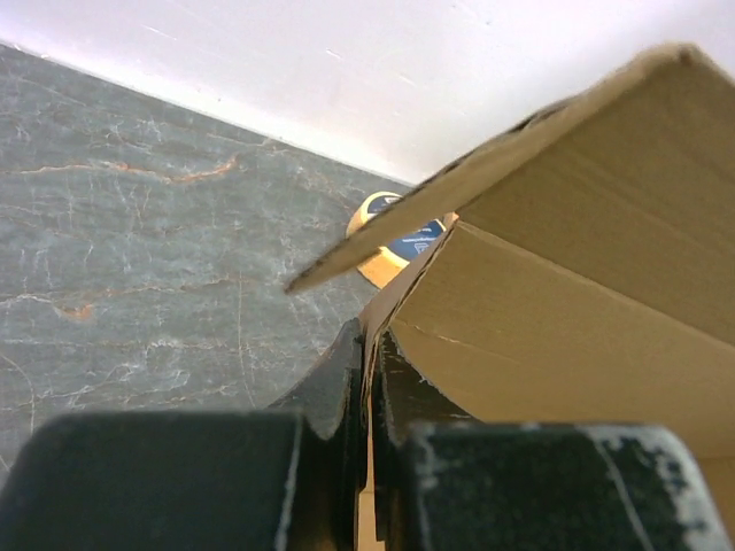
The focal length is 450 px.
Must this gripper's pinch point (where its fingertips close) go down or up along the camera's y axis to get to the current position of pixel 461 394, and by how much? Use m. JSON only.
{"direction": "down", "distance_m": 0.035}

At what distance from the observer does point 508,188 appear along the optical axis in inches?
4.38

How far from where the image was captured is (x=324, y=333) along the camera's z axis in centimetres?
37.4

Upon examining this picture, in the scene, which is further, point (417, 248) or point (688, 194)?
point (417, 248)

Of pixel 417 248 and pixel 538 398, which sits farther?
pixel 417 248

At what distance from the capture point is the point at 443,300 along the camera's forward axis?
154mm

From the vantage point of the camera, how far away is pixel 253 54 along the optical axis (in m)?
0.467

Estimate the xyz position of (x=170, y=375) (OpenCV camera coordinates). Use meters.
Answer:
(-0.134, 0.065, 0.295)

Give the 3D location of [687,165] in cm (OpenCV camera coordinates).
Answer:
(7.4, -2.6, 10.5)

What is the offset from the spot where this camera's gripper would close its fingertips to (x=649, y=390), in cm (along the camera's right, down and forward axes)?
(13.4, 3.5, 6.4)

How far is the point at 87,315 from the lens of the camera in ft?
0.962

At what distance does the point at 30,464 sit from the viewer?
0.104 feet

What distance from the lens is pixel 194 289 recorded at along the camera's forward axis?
0.342 m

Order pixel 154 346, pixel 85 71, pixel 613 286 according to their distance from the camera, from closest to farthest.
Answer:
pixel 613 286 < pixel 154 346 < pixel 85 71

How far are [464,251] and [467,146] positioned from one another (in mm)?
492

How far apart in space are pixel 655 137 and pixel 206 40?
18.53 inches

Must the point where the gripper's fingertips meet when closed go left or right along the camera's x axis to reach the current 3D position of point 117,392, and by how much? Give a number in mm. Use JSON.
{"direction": "left", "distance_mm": 155}

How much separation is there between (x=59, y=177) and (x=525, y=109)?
0.497 m

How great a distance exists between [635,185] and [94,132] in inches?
16.94

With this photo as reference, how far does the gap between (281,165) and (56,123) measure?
0.659 ft

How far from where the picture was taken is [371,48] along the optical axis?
477 millimetres

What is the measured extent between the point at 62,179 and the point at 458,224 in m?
0.353

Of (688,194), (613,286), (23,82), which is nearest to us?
(688,194)

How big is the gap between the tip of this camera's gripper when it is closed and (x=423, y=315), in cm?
2.4

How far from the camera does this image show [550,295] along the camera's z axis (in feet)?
0.503

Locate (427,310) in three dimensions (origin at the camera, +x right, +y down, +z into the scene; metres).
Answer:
(0.019, 0.012, 0.160)

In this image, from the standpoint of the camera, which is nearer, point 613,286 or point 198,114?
point 613,286
